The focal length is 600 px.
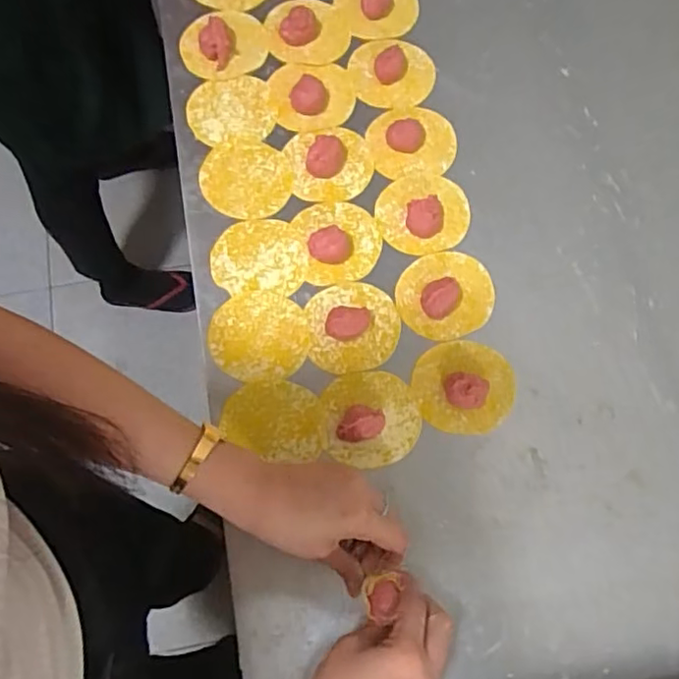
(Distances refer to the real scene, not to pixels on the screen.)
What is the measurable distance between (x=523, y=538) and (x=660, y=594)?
4.45 inches

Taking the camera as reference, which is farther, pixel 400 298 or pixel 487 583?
pixel 400 298

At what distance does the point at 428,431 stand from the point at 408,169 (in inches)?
9.77

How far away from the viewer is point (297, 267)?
21.39 inches

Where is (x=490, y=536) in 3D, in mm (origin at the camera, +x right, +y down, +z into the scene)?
(122, 158, 486)

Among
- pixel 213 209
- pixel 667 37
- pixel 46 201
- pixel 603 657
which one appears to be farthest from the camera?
pixel 46 201

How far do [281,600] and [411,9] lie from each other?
573 mm

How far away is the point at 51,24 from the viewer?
833 millimetres

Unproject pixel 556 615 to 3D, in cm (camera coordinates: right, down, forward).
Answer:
(16.9, 21.5, 47.2)

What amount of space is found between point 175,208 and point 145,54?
0.57 meters

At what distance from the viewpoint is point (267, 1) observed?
0.61 meters

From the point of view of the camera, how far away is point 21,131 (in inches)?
40.63

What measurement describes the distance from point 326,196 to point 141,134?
24.00 inches

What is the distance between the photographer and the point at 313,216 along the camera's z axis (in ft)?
1.82

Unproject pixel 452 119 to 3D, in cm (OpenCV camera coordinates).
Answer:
(11.1, -21.7, 58.9)

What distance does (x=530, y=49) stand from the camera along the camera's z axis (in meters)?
0.61

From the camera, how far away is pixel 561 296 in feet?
1.78

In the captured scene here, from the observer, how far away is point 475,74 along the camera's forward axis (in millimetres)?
607

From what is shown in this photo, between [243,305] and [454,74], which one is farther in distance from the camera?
[454,74]

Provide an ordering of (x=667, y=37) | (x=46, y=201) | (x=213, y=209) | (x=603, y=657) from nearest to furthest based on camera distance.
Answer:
(x=603, y=657) → (x=213, y=209) → (x=667, y=37) → (x=46, y=201)

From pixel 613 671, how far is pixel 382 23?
24.37 inches

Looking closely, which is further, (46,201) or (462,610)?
(46,201)

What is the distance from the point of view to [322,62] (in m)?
0.60
